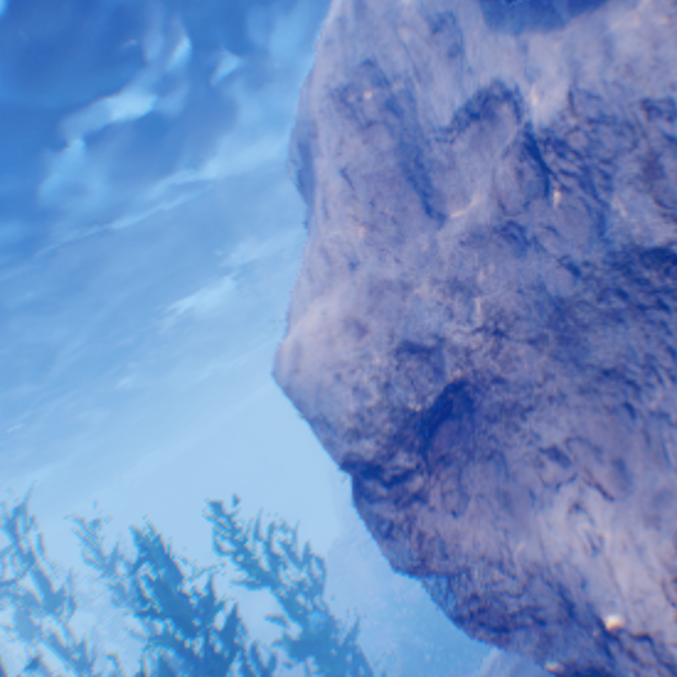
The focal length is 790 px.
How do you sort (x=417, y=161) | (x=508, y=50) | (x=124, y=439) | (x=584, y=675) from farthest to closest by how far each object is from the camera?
(x=124, y=439), (x=417, y=161), (x=508, y=50), (x=584, y=675)

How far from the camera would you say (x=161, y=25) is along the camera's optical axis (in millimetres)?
12081

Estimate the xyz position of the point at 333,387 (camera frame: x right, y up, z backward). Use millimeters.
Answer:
(8, -421, -7550)

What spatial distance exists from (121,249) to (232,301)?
1232cm

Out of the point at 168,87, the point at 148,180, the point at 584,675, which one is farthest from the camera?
the point at 148,180

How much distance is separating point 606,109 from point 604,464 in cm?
311

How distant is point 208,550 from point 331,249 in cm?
3581

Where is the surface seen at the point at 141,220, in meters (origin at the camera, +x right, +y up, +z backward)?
(-4.34, 2.81, -18.77)

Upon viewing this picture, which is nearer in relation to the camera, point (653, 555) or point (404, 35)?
point (653, 555)

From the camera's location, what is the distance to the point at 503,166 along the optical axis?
7.17 m

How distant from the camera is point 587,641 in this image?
6480 millimetres

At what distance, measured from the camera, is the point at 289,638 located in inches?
494

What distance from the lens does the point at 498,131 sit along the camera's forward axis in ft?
24.1

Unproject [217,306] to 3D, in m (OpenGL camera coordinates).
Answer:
(-4.35, 1.40, -31.24)

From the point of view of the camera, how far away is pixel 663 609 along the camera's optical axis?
236 inches

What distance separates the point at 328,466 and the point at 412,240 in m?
35.6

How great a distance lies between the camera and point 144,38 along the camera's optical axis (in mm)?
12138

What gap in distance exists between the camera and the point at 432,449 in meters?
7.47

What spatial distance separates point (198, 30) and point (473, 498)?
912 cm

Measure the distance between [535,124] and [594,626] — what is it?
13.9 ft

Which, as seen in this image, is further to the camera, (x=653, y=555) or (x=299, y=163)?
(x=299, y=163)

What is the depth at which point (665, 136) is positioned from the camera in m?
6.09

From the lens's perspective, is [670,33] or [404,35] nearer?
[670,33]
